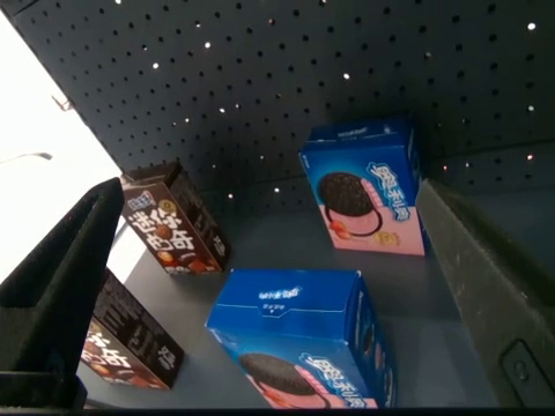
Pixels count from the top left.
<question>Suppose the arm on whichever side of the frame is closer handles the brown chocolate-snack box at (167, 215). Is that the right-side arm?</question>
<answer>no</answer>
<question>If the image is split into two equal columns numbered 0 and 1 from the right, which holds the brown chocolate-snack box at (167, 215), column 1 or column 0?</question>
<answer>column 1</answer>
